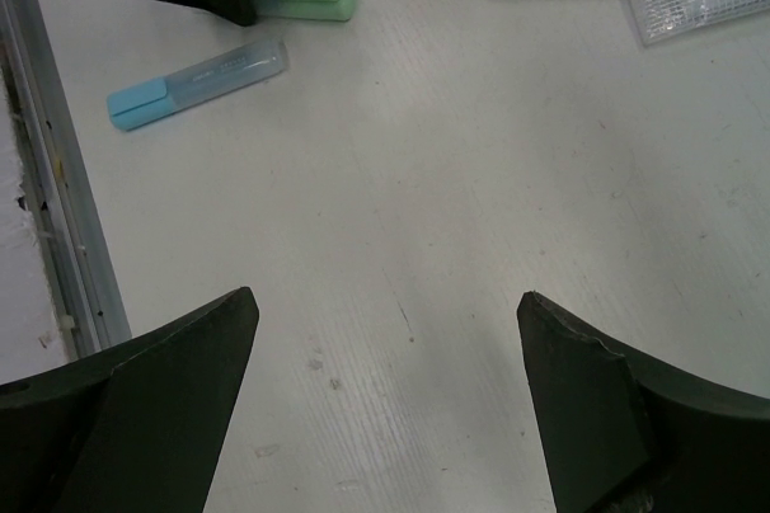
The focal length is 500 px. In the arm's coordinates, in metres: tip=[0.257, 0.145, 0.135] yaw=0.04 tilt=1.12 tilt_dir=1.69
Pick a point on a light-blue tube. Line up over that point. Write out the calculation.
Light-blue tube: pixel (140, 104)
Spot straight below the gripper: (429, 331)
Gap right in the picture ≈ -0.180 m
Gap up in the picture ≈ 0.138 m
Picture right, in the arm's axes = (cos(yaw), sin(yaw)) = (cos(0.04), sin(0.04)) = (0.999, 0.040)
Picture up, in the arm's axes = (-sin(yaw), cos(yaw)) = (-0.040, 0.999)
Move = gap right × picture right + gap up × picture up = -0.180 × (0.999, 0.040) + 0.138 × (-0.040, 0.999) = (-0.185, 0.131) m
Target = tip + move = (0.257, 0.145) + (-0.185, 0.131) = (0.072, 0.276) m
Distance to move = √((-0.185)² + 0.131²) = 0.227 m
Lined up before the move (within 0.02 m)? 0.227 ≥ 0.02, so no
